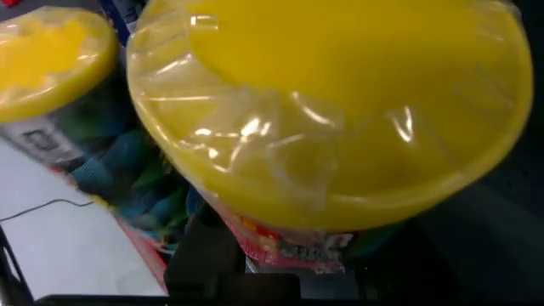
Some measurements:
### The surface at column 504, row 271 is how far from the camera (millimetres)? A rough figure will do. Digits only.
253

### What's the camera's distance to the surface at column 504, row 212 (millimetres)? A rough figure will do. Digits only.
284

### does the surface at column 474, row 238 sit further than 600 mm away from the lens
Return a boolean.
false

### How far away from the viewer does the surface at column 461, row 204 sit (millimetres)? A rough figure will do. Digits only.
290

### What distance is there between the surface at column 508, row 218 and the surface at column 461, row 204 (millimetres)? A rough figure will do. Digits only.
44

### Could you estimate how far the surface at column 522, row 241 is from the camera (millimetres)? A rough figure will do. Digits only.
267

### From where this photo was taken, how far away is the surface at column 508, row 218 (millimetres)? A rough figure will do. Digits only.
281

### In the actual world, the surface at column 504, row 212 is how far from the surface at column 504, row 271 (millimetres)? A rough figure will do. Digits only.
63

